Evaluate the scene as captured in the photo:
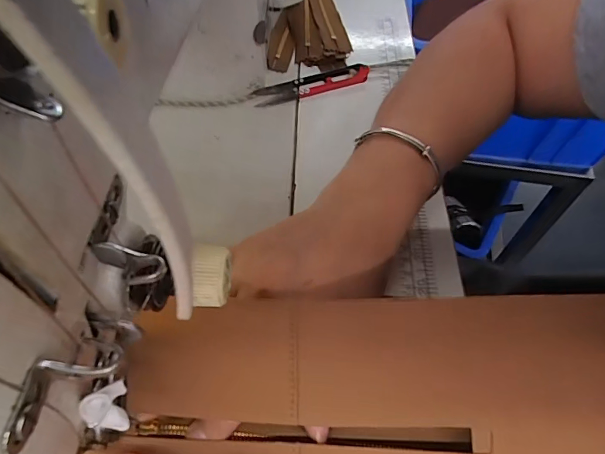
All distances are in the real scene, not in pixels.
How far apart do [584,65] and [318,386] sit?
25.8cm

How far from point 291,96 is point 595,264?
3.601 ft

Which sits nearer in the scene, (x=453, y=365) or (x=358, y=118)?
(x=453, y=365)

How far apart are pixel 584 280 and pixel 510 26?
0.861ft

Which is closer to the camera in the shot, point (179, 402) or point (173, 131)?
point (179, 402)

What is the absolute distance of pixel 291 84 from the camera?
1.260 ft

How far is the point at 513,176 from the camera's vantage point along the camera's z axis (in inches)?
27.81

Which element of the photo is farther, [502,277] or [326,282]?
[502,277]

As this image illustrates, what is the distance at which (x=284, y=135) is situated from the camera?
0.35m

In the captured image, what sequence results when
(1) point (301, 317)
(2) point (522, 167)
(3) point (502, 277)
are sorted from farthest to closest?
(2) point (522, 167) > (3) point (502, 277) > (1) point (301, 317)

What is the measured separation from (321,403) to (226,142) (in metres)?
0.22

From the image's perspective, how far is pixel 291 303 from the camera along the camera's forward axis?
0.21 m

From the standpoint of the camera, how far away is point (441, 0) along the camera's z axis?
0.94m

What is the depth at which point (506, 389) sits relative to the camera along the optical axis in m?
0.20

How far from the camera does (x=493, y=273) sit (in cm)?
45.5

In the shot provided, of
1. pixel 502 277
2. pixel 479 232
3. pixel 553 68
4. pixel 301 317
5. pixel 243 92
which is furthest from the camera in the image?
pixel 479 232

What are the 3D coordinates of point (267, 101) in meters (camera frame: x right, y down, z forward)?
(-0.031, -0.110, 0.375)

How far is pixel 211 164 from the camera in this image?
338 millimetres

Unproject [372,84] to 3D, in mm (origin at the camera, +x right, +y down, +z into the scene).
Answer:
(63, -128, 386)

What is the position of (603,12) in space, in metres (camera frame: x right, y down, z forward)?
(0.183, -0.131, 0.261)

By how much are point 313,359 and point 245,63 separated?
0.25 m

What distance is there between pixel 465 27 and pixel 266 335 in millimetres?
266

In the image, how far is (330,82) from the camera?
38.1 cm
